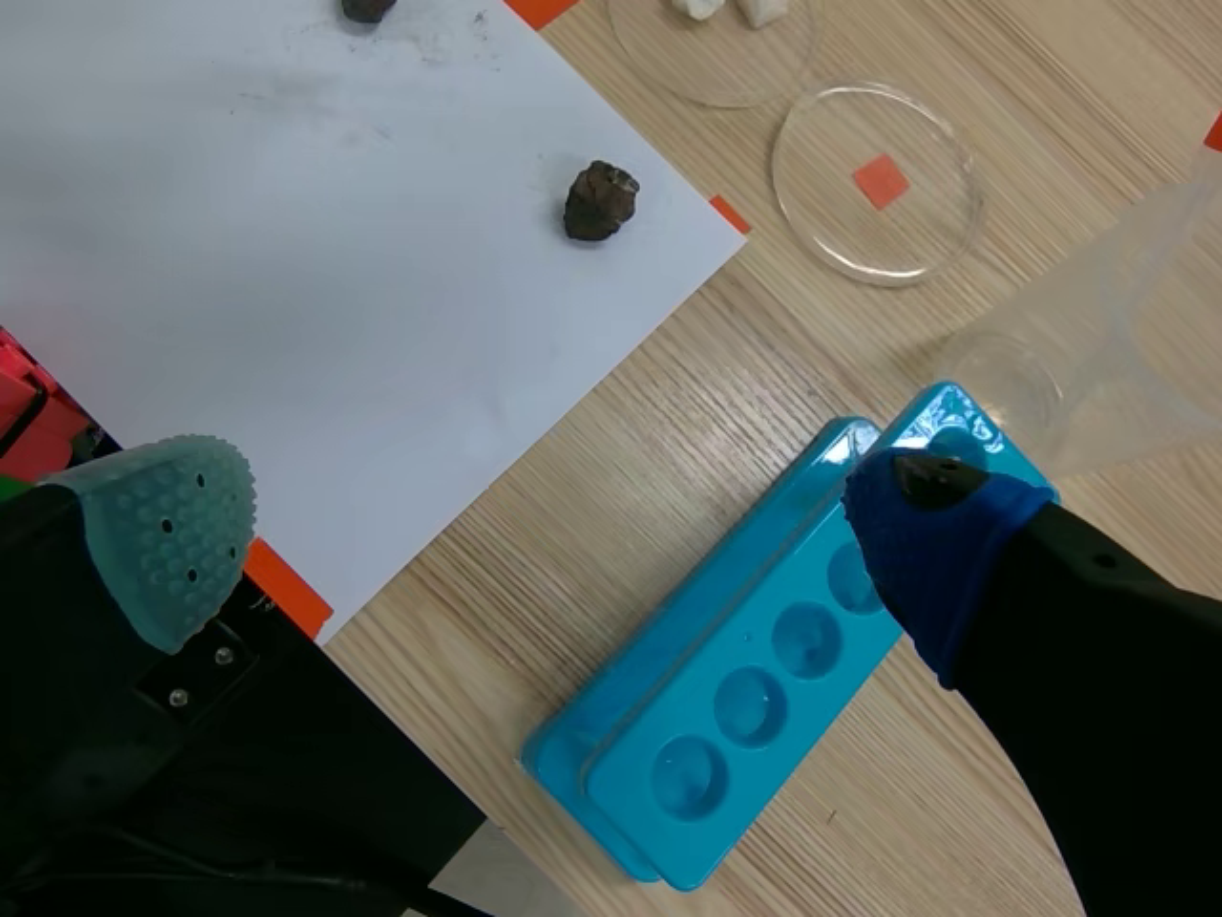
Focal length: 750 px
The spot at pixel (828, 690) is five centimetres above the table.
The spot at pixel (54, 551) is seventeen centimetres above the table.
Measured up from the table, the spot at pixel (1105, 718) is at nineteen centimetres.
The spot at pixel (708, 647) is five centimetres above the table.
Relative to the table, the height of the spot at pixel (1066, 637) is nineteen centimetres.
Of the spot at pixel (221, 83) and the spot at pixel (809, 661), the spot at pixel (221, 83) is lower.
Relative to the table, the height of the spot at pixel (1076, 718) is nineteen centimetres.
